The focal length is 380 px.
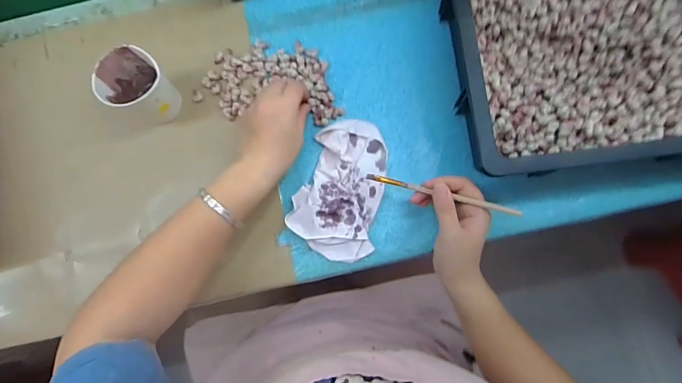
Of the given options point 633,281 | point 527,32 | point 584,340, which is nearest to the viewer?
point 527,32

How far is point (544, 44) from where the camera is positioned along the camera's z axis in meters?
0.467

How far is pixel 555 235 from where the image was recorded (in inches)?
49.90

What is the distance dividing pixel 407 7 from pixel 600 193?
335mm

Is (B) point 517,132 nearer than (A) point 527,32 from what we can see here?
Yes

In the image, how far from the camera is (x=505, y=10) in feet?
1.548

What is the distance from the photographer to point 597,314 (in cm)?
124.9

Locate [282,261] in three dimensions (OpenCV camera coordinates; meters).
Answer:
(-0.070, 0.085, 0.460)

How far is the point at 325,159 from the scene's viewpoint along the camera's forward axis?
47.5cm

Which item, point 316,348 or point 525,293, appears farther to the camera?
point 525,293

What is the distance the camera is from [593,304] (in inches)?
49.10

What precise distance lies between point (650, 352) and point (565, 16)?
118.3cm

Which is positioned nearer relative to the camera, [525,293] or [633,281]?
[633,281]

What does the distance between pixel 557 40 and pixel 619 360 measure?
122.4 centimetres

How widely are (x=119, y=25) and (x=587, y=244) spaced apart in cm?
132.4

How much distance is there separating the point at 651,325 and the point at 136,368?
54.14 inches

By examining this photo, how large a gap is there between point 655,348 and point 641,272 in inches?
9.56

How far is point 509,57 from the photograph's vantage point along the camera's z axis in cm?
46.2

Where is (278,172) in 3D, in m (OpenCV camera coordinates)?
(-0.069, -0.021, 0.420)

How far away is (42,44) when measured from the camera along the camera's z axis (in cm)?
52.2

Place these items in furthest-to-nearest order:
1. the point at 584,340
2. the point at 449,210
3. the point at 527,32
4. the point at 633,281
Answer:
the point at 584,340 > the point at 633,281 > the point at 527,32 > the point at 449,210

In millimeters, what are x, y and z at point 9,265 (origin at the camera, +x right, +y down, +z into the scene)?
(-418, 94, 482)

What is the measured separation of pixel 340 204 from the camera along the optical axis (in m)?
0.458
